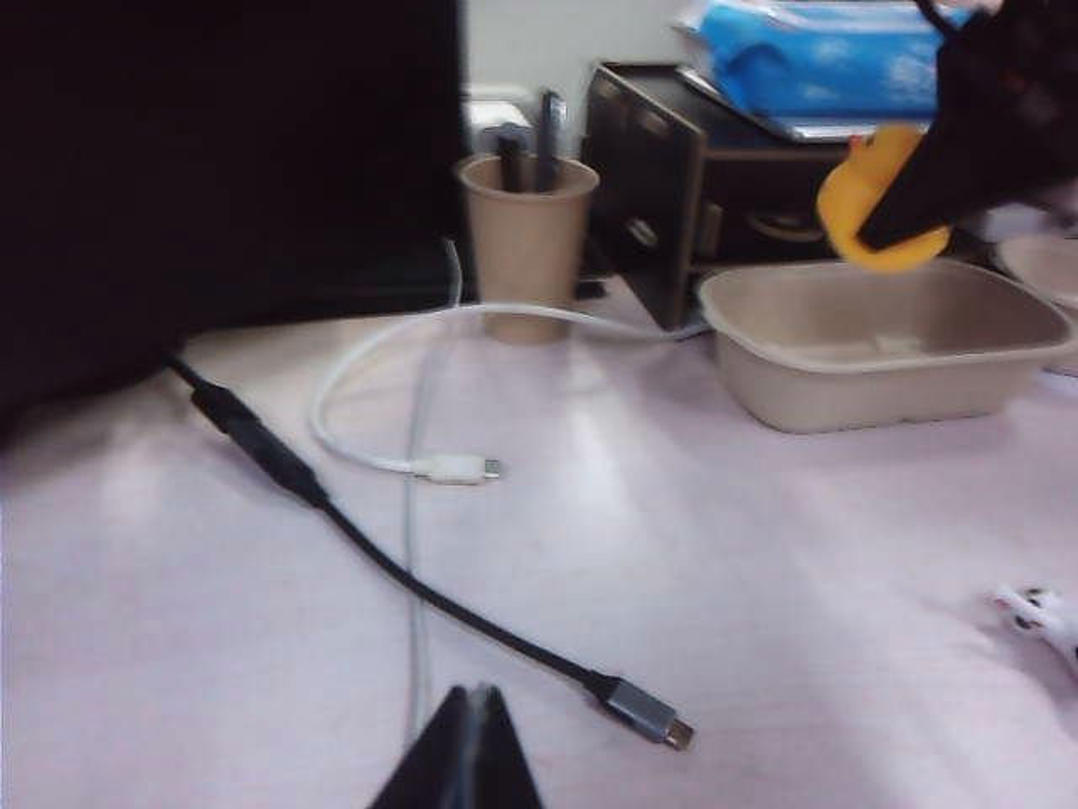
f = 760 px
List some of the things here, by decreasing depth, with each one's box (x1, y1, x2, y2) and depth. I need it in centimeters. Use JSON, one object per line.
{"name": "beige plastic container", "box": [699, 260, 1076, 433], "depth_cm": 45.4}
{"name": "black pen", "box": [534, 89, 561, 192], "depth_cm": 43.3}
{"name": "blue wipes package", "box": [679, 0, 942, 118], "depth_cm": 41.9}
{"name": "black drawer box", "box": [583, 62, 846, 329], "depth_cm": 41.2}
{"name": "beige plastic container", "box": [458, 157, 598, 344], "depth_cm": 40.7}
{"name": "black pen", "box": [497, 135, 522, 192], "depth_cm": 36.7}
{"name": "black monitor", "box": [0, 0, 465, 416], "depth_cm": 30.6}

